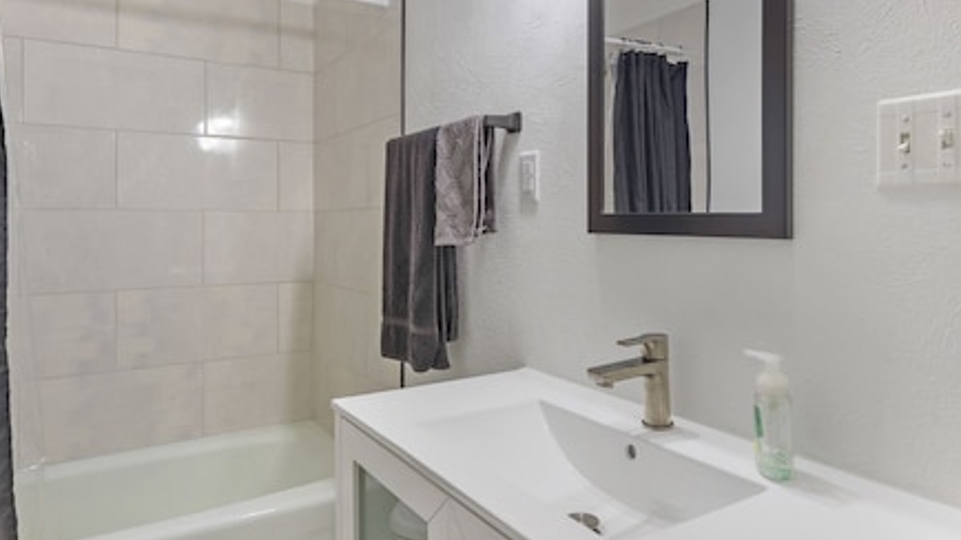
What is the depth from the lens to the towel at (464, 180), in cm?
149.7
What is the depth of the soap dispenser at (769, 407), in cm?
84.3
